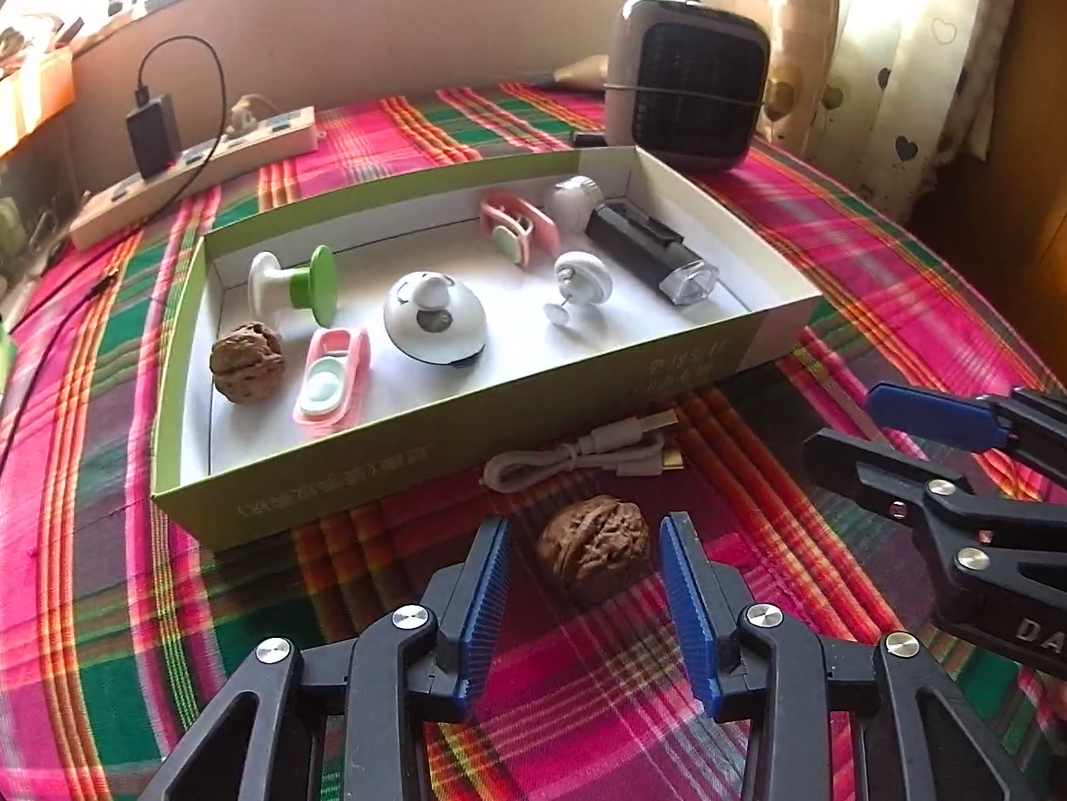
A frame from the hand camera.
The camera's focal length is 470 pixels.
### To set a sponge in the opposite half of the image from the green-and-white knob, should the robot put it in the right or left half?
Right

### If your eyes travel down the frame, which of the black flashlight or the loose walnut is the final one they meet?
The loose walnut

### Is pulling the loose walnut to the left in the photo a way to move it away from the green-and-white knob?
No

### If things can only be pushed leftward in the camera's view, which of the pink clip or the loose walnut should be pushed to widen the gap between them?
The pink clip

